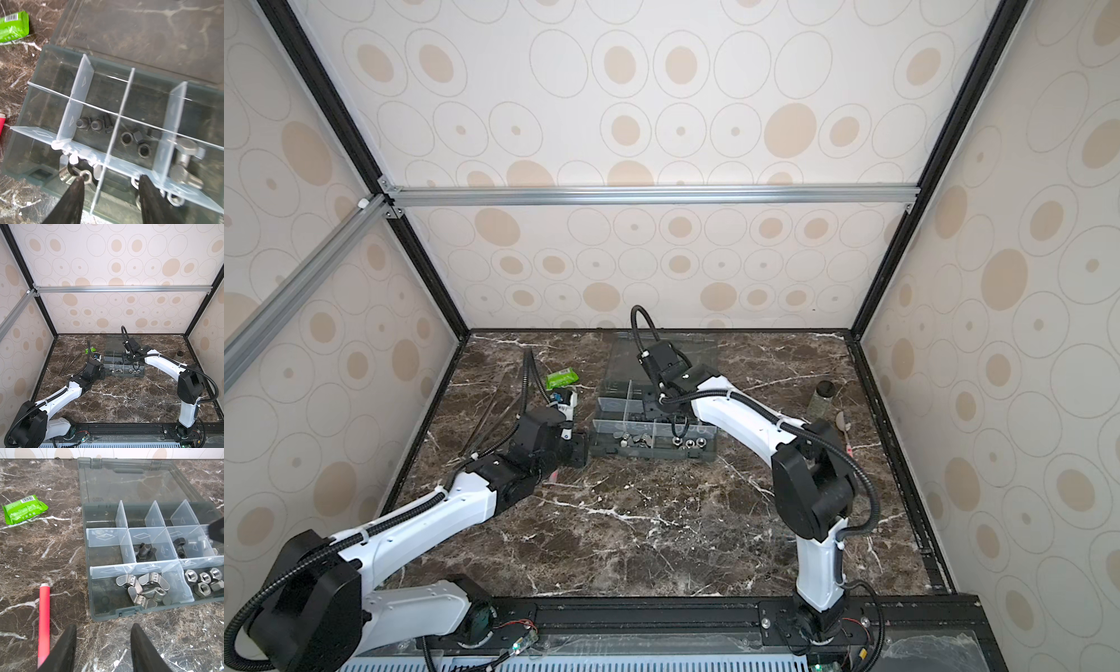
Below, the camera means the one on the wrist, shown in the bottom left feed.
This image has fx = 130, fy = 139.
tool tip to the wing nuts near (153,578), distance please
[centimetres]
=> 16.8 cm.
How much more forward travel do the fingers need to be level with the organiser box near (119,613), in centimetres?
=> 6.7 cm.
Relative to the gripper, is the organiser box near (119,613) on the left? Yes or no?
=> No.
